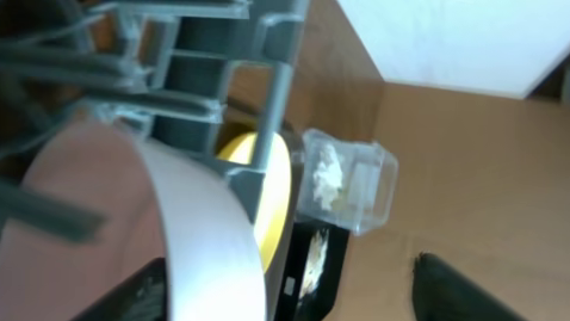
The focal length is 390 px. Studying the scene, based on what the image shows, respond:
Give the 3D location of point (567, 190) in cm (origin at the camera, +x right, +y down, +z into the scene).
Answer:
(68.9, 7.3, 93.7)

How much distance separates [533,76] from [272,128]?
2.630ft

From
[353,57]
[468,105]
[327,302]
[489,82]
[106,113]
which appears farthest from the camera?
[468,105]

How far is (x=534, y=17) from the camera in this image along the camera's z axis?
0.528m

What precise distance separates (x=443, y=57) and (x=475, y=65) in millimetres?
72

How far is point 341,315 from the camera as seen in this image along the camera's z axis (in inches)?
44.20

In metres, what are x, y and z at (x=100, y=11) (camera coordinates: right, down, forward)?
(-0.096, -0.078, 0.197)

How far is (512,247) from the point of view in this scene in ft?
3.213

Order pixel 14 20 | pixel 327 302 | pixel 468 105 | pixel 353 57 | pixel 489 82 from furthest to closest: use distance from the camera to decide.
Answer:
pixel 468 105 → pixel 489 82 → pixel 327 302 → pixel 353 57 → pixel 14 20

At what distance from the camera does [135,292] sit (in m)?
0.074

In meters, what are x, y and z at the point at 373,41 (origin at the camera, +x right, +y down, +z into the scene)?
(0.177, -0.238, 0.758)

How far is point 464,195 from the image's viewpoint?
1.015 metres

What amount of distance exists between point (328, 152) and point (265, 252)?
20.2 centimetres

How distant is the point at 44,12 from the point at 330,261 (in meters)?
0.716

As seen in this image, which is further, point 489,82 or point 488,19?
point 489,82

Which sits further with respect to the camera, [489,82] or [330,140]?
[489,82]

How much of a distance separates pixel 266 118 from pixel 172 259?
0.469ft

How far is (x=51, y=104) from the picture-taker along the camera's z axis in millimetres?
191

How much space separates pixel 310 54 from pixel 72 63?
42.3 cm

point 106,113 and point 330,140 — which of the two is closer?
point 106,113

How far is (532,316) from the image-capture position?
3.162 ft

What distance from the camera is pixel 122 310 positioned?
0.221 ft

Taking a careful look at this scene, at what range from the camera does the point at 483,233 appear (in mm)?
1001
